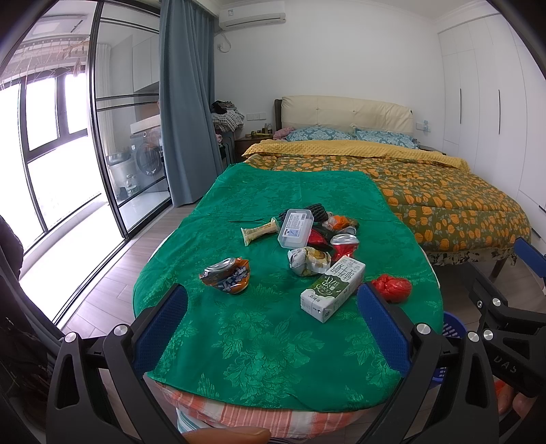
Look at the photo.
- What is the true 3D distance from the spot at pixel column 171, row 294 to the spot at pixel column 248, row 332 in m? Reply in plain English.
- Between the spot at pixel column 171, row 294 and the spot at pixel column 248, row 332, the distance is 0.23 meters.
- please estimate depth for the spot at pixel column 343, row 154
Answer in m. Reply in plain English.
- The camera's distance to the spot at pixel column 343, row 154 comes out to 1.26 meters.
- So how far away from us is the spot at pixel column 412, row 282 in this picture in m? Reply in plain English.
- The spot at pixel column 412, row 282 appears at a camera distance of 0.34 meters.
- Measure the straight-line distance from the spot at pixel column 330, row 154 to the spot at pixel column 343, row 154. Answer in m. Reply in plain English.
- The 3D distance between the spot at pixel column 330, row 154 and the spot at pixel column 343, row 154 comes to 0.09 meters.
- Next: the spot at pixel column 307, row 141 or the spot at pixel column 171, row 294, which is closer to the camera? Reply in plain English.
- Depth-wise, of the spot at pixel column 307, row 141 and the spot at pixel column 171, row 294, the nearer is the spot at pixel column 171, row 294.
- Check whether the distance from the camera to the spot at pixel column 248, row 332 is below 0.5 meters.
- Yes.
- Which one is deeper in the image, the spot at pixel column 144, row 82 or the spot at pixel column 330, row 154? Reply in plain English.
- Seen from the camera, of the spot at pixel column 330, row 154 and the spot at pixel column 144, row 82 the further one is the spot at pixel column 144, row 82.
